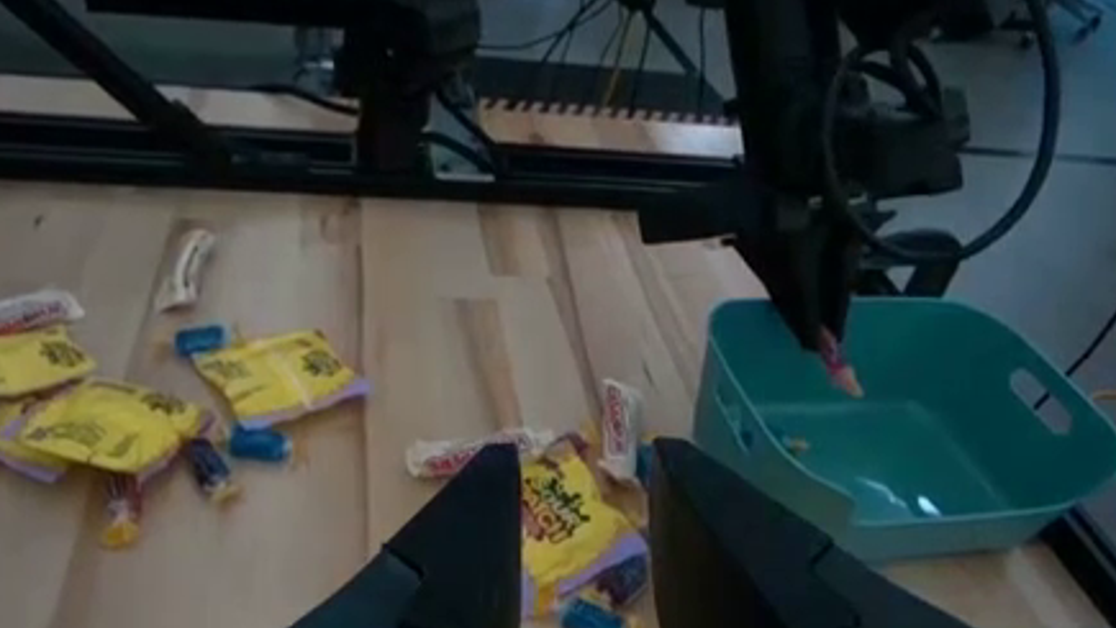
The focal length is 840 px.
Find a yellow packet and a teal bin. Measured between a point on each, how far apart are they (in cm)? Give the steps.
Yellow packet: pixel (11, 365), depth: about 45.0 cm
Teal bin: pixel (935, 470), depth: about 50.7 cm
Difference across the image: about 53.5 cm
Depth difference = 50.7 - 45.0 = 5.7 cm
Total distance = sqrt(difference across the image^2 + depth difference^2) = sqrt(53.5^2 + 5.7^2) = 53.8 cm
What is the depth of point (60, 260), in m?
0.555
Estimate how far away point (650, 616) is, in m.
0.402
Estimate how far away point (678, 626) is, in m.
0.088
